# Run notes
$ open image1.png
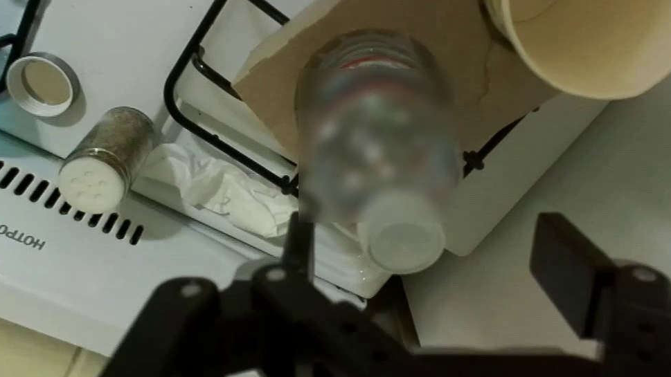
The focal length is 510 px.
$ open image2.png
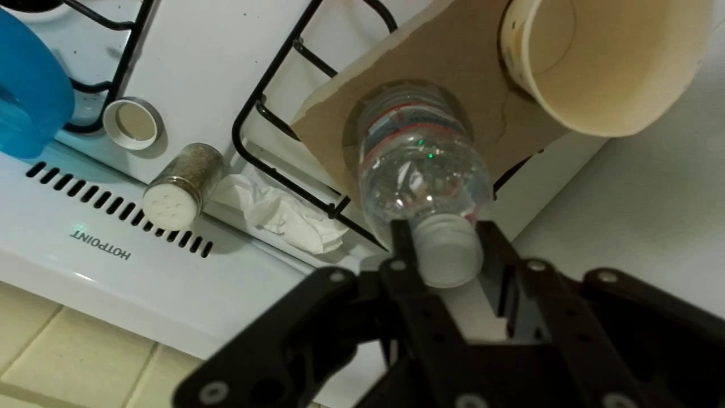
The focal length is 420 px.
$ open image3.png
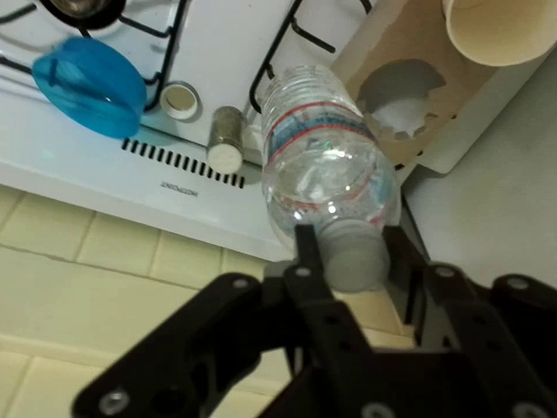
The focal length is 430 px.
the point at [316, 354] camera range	8.7 centimetres
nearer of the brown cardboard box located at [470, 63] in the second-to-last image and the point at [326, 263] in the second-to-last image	the brown cardboard box located at [470, 63] in the second-to-last image
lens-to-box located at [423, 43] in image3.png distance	36.5 centimetres
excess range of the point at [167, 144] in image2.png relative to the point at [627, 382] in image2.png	30.7 centimetres
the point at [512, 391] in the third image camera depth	7.4 centimetres
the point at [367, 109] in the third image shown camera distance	42.6 centimetres
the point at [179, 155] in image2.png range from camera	36.4 centimetres
